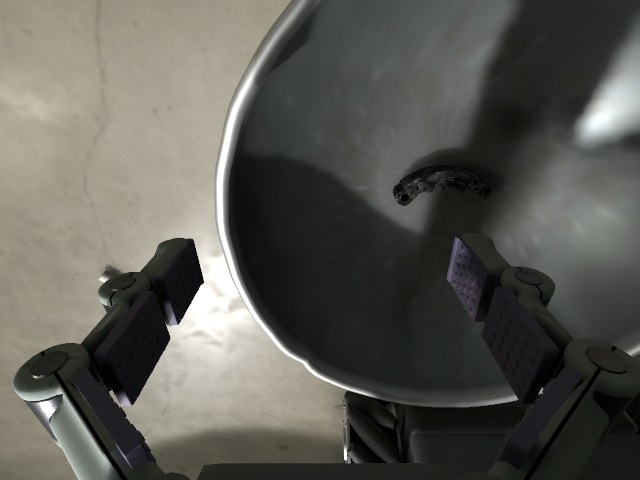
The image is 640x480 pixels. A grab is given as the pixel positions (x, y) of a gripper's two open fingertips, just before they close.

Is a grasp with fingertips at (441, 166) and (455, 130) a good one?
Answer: No

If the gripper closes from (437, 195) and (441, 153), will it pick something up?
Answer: Yes

